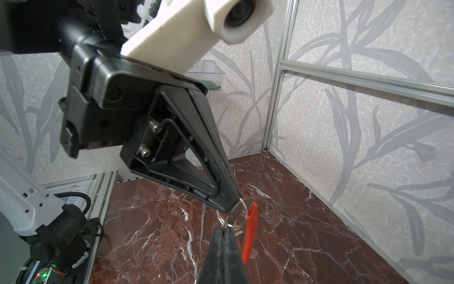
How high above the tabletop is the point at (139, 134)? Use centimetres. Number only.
39.7
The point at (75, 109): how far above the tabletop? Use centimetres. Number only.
41.6
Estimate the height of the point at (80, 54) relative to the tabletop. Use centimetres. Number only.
44.1
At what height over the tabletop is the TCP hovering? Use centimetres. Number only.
35.6
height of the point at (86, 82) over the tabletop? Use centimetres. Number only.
42.9
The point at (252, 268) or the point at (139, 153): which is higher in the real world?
point at (139, 153)
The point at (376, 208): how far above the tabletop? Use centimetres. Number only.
7.7
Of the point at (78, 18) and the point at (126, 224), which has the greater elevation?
point at (78, 18)
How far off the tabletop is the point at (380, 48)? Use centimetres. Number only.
44.7
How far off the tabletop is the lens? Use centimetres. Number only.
44.7
